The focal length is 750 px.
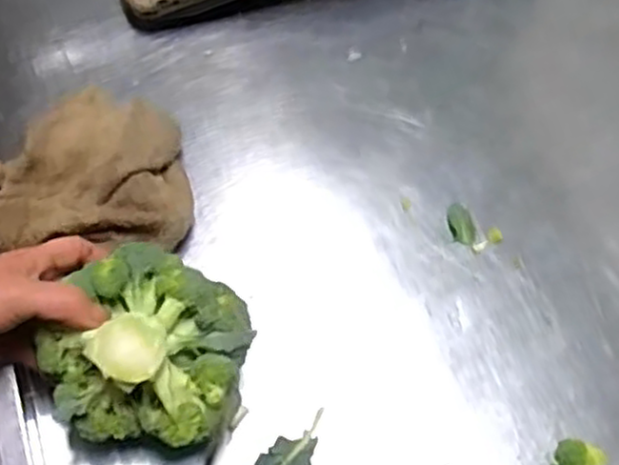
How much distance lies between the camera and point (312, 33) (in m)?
0.65

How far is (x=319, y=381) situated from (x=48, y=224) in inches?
8.43

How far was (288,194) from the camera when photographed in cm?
58.1

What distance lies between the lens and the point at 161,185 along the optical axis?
0.53m

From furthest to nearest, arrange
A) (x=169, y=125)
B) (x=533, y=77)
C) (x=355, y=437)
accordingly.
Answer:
1. (x=533, y=77)
2. (x=169, y=125)
3. (x=355, y=437)

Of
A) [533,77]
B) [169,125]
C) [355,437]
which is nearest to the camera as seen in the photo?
[355,437]

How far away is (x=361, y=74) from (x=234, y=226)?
173mm

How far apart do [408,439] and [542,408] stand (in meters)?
0.10

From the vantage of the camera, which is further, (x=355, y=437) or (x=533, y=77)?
(x=533, y=77)

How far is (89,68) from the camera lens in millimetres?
614

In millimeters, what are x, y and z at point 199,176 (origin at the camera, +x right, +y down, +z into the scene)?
(-86, -43, 581)

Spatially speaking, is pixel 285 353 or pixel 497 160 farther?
pixel 497 160

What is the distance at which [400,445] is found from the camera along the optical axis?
50.4 cm

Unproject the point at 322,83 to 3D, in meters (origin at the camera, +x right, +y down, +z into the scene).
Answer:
(0.010, -0.122, 0.631)

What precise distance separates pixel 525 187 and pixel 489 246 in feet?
0.20

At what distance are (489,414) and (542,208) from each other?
6.59 inches

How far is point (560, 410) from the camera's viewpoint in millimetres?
526

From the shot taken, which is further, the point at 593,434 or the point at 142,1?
the point at 142,1

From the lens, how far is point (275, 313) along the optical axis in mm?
542

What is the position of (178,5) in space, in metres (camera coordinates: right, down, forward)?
(-0.107, -0.183, 0.615)

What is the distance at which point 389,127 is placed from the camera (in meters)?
0.62

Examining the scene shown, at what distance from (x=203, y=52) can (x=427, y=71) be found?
18.7 cm

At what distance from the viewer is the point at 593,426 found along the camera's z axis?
524 mm
